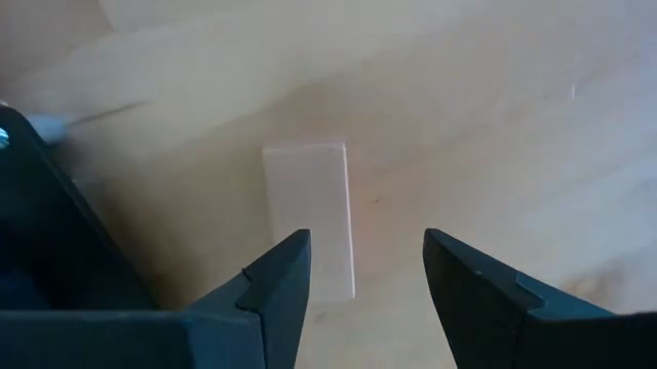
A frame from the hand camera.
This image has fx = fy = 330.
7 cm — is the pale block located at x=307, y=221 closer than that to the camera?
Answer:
nope
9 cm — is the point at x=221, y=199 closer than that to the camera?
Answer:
nope
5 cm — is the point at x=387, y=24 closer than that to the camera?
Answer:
nope
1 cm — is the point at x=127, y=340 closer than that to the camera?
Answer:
nope
